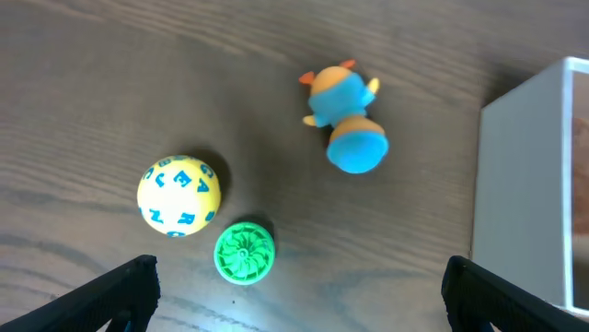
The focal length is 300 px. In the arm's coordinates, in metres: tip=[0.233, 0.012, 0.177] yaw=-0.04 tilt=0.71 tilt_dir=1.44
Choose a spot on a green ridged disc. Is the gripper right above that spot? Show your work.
Green ridged disc: pixel (245, 251)
Where the gripper would land: (279, 252)
Offset right in the picture ≈ -0.029 m
Offset up in the picture ≈ 0.002 m
Picture right, in the arm's axes = (cos(yaw), sin(yaw)) = (cos(-0.04), sin(-0.04)) = (0.999, -0.040)
Picture up, in the arm's axes = (-sin(yaw), cos(yaw)) = (0.040, 0.999)
Move = offset right × picture right + offset up × picture up = -0.029 × (0.999, -0.040) + 0.002 × (0.040, 0.999) = (-0.029, 0.003) m
Goal = tip + move = (0.233, 0.012) + (-0.029, 0.003) = (0.204, 0.015) m
Length of the move = √((-0.029)² + 0.003²) = 0.029 m
Lined up (within 0.02 m)? 0.029 ≥ 0.02, so no
